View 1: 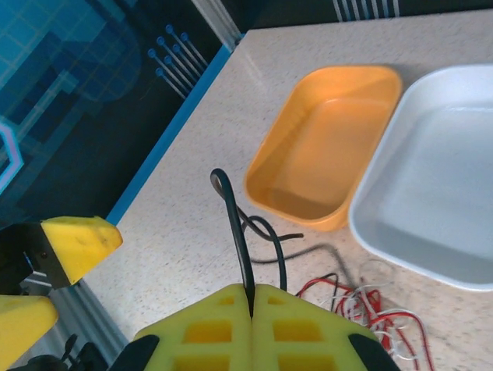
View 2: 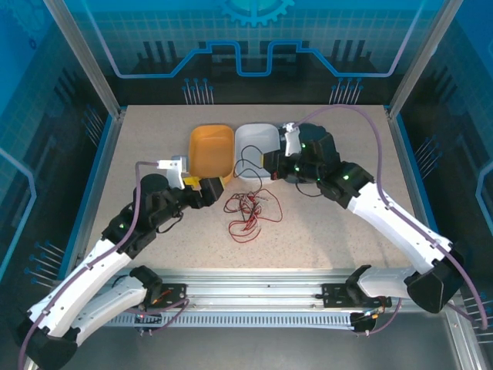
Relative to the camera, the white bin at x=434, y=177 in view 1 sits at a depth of 36.5 cm.
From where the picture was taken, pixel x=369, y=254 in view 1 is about 36.7 cm away.
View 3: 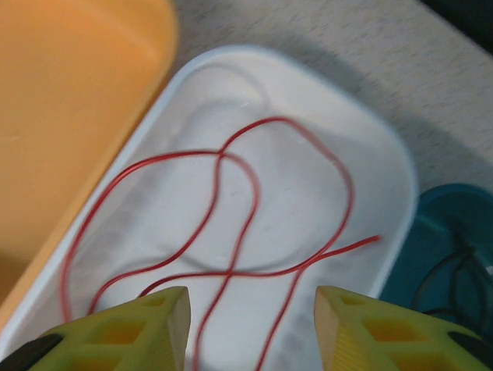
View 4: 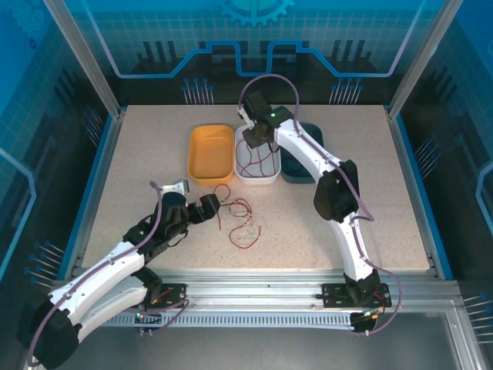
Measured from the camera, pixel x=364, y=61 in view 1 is 51.9 cm away.
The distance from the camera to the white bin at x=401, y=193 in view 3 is 18.7 cm.
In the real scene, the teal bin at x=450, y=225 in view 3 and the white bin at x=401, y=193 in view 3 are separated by 9.4 cm, point to point.
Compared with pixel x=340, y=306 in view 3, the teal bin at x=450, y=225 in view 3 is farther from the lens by 17.0 cm.
